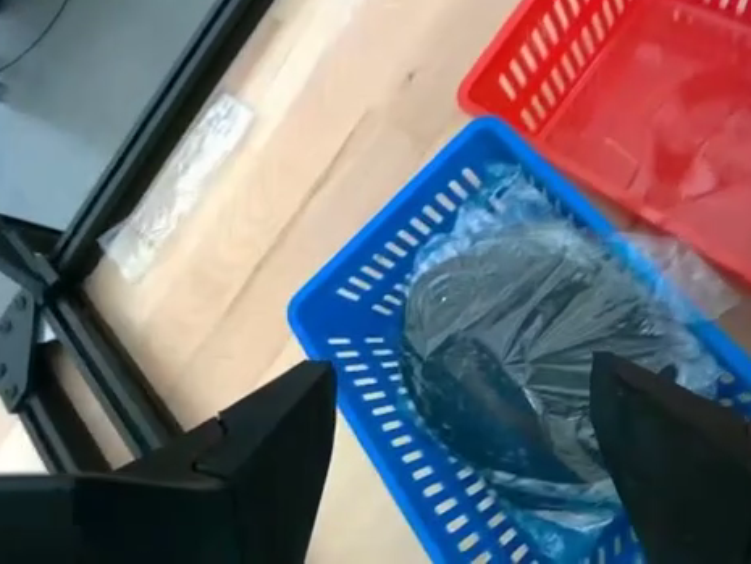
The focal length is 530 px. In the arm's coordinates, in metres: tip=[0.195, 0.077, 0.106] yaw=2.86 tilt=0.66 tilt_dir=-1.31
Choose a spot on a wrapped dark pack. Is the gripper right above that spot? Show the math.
Wrapped dark pack: at (514, 346)
Spot straight below the gripper: (518, 374)
Gap right in the picture ~ 0.000 m
Gap up in the picture ~ 0.008 m
Picture right, in the arm's axes = (cos(yaw), sin(yaw)) = (cos(2.86), sin(2.86)) = (-0.961, 0.278)
Picture up, in the arm's axes = (-sin(yaw), cos(yaw)) = (-0.278, -0.961)
Move = gap right * picture right + gap up * picture up = 0.000 * (-0.961, 0.278) + 0.008 * (-0.278, -0.961) = (-0.002, -0.008) m
Target = tip + move = (0.195, 0.077) + (-0.002, -0.008) = (0.193, 0.069) m
Distance to move = sqrt((-0.002)**2 + (-0.008)**2) = 0.008 m
Lined up (within 0.02 m)? 0.008 < 0.02, so yes
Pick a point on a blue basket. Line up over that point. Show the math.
Blue basket: at (360, 307)
Spot straight below the gripper: (518, 374)
Gap right in the picture ~ -0.064 m
Gap up in the picture ~ 0.027 m
Picture right, in the arm's axes = (cos(yaw), sin(yaw)) = (cos(2.86), sin(2.86)) = (-0.961, 0.278)
Picture up, in the arm's axes = (-sin(yaw), cos(yaw)) = (-0.278, -0.961)
Move = gap right * picture right + gap up * picture up = -0.064 * (-0.961, 0.278) + 0.027 * (-0.278, -0.961) = (0.054, -0.044) m
Target = tip + move = (0.195, 0.077) + (0.054, -0.044) = (0.249, 0.033) m
Distance to move = sqrt(0.054**2 + (-0.044)**2) = 0.070 m
Lined up before the move (within 0.02 m)? 0.070 >= 0.02, so no
